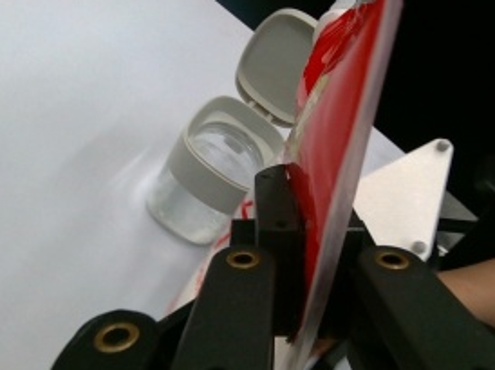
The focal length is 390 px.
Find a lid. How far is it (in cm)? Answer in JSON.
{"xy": [277, 49], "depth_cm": 28.3}
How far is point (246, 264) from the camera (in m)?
0.07
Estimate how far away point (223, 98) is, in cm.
29.8
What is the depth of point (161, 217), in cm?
33.2
